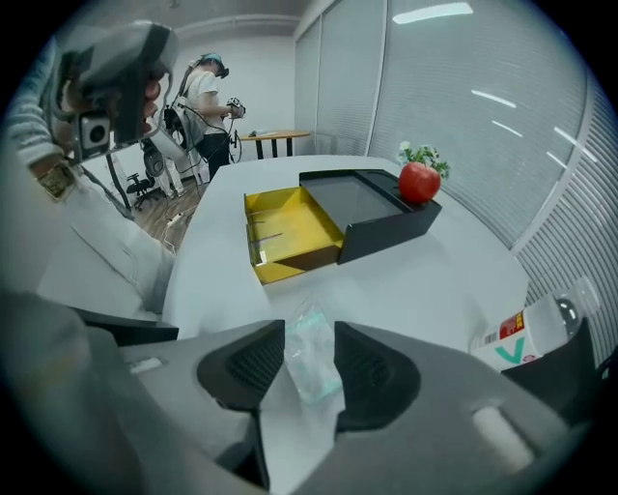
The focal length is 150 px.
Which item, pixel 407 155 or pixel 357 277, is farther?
pixel 407 155

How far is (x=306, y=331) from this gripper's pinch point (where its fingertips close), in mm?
75

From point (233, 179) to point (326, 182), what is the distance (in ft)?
1.197

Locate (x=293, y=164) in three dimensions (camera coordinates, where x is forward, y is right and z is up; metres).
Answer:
(0.570, -0.073, 0.355)

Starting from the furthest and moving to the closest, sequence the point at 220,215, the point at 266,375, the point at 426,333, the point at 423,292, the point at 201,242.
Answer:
the point at 220,215
the point at 201,242
the point at 423,292
the point at 426,333
the point at 266,375

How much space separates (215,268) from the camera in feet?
0.711

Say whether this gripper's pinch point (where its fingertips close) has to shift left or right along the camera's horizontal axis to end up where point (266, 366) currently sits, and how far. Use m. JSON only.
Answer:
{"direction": "left", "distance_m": 0.023}

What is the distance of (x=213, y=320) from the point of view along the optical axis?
0.532ft

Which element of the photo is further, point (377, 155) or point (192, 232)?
point (377, 155)

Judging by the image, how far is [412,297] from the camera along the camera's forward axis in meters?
0.194

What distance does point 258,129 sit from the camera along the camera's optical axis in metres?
2.187

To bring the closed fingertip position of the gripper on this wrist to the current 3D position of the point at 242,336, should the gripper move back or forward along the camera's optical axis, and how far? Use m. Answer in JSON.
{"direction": "back", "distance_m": 0.033}

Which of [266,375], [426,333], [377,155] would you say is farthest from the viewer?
[377,155]

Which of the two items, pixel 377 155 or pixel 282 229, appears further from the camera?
pixel 377 155

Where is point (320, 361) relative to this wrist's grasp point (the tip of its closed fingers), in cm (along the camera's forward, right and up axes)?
(3.4, 1.8, -7.5)

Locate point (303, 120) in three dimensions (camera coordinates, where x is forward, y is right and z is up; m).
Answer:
(1.887, -0.105, 2.037)

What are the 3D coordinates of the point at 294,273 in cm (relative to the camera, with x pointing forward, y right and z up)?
(20.9, -2.2, -3.6)

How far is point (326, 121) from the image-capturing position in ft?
4.458

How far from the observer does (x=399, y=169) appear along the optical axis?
684 mm

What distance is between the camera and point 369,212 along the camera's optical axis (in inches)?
9.06

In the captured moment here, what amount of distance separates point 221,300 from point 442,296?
353mm

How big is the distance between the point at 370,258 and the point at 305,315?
0.146 m

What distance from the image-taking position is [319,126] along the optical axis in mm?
1536

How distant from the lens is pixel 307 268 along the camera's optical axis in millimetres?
213

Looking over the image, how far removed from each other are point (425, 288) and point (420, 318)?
0.058 m

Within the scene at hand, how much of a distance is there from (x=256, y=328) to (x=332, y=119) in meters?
1.863

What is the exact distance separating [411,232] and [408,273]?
0.087 metres
